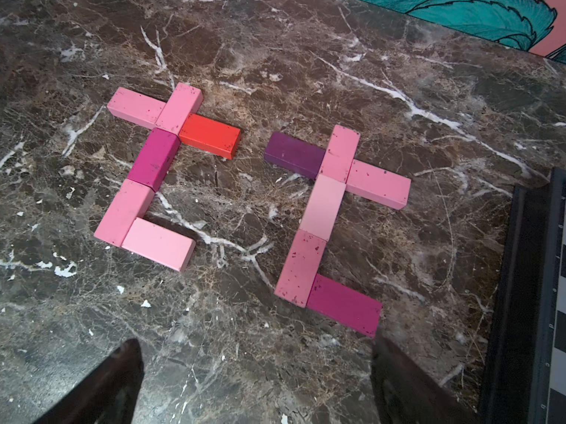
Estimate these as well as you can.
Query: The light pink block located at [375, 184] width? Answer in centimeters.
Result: approx. 3.2 cm
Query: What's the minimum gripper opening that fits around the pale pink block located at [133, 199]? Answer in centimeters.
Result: approx. 2.8 cm
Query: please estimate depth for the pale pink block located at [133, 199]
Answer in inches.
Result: approx. 9.7 in
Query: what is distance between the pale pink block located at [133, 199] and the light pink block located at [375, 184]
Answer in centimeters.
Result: approx. 24.3 cm
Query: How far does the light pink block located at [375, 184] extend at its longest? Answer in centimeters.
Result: approx. 6.1 cm
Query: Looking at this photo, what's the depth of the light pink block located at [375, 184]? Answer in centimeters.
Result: approx. 25.4 cm
